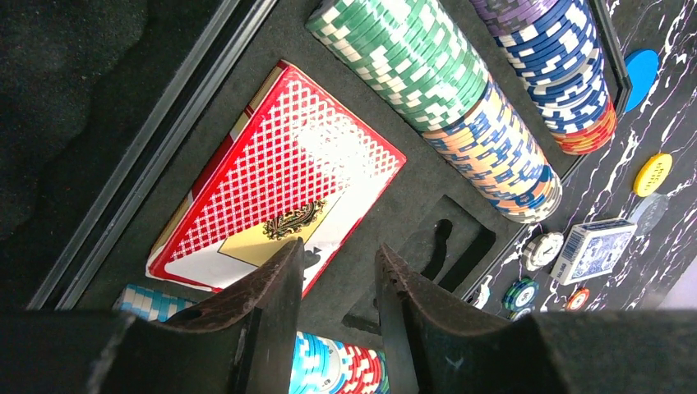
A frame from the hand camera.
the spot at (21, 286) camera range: 115mm.
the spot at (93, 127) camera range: 108mm.
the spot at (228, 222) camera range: 130mm.
